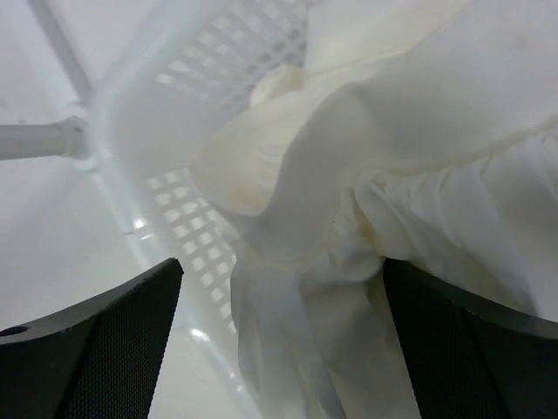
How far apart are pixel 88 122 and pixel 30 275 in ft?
0.716

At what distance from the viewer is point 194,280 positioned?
12.03 inches

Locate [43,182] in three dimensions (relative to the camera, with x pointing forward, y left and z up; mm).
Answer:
(340, 244, 32)

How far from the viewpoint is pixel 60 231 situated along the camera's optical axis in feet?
1.145

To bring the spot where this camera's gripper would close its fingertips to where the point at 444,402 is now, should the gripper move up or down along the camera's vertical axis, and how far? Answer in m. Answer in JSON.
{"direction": "down", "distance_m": 0.035}

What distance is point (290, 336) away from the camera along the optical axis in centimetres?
12.3

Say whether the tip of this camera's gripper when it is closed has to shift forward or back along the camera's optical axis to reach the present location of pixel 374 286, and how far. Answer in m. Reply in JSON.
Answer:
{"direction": "back", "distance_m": 0.019}

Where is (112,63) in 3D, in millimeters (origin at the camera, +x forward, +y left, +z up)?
(283, 145, 126)

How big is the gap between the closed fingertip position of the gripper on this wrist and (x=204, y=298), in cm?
18.3

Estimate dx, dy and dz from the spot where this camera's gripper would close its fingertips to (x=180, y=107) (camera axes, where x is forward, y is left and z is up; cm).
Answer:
(8.8, 7.2, 9.2)

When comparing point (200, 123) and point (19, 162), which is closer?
point (200, 123)

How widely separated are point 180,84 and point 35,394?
196mm

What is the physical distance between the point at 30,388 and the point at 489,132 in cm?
13.0

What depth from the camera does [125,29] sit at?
0.270 m

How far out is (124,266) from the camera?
0.332 meters

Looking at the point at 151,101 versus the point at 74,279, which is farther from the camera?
the point at 74,279

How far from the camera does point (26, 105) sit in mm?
323

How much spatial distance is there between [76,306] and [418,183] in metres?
0.105

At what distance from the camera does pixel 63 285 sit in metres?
0.368

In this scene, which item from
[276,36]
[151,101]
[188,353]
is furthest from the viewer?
[188,353]

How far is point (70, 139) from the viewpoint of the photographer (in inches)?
10.50

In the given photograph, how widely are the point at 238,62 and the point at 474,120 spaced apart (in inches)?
6.07

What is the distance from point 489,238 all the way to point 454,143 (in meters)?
0.032

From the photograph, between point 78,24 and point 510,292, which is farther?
point 78,24

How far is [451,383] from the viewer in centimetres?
9.1

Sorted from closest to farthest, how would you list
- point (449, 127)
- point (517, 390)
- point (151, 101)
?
1. point (517, 390)
2. point (449, 127)
3. point (151, 101)

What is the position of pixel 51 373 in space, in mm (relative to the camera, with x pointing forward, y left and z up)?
(67, 46, -31)
